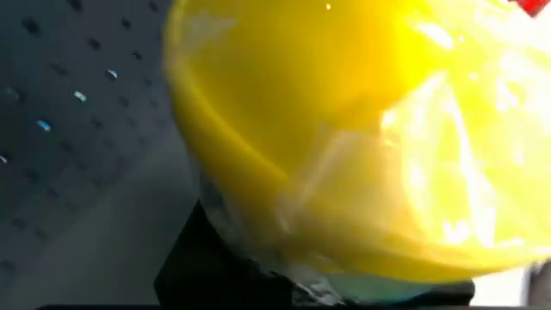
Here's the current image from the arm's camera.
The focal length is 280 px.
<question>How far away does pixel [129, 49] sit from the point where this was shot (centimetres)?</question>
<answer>20.2cm</answer>
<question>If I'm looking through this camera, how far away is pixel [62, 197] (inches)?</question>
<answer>8.1in</answer>
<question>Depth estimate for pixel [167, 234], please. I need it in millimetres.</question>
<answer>223mm</answer>
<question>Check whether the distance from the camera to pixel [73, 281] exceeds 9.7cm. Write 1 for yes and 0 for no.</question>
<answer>1</answer>
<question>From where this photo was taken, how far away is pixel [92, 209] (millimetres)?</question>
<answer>228mm</answer>
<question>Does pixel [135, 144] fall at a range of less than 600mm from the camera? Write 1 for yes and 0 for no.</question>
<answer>1</answer>
